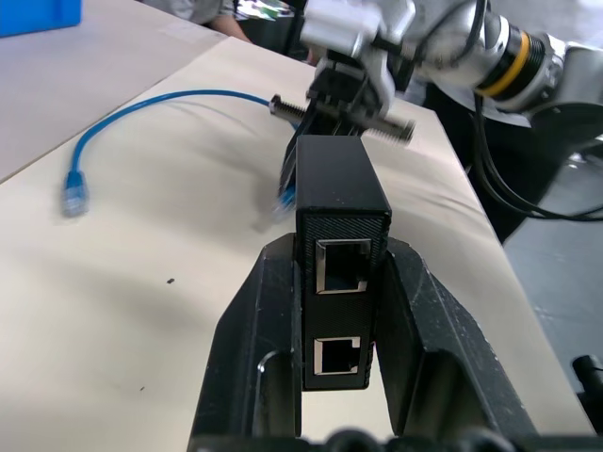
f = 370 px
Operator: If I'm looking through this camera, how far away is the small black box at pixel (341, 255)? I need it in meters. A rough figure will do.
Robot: Roughly 0.08 m.
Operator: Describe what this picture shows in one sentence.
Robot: A black gripper holds a small black box with two square ports above a pale tabletop, while another robot arm and a blue cable are visible behind it.
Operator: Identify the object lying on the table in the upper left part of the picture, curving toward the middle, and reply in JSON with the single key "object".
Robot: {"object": "blue network cable"}
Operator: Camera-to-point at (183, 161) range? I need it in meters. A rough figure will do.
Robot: Roughly 0.29 m.
